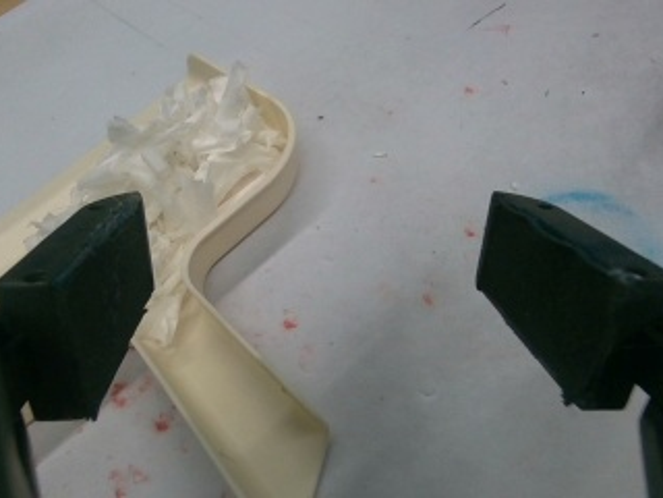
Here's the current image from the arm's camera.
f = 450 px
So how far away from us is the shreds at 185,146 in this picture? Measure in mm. 165 millimeters
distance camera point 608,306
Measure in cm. 7.3 centimeters
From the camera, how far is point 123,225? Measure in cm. 8.8 centimeters
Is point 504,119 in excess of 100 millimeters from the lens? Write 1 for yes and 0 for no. 1
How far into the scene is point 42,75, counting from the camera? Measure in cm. 25.3 centimeters
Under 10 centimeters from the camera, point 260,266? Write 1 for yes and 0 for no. 0
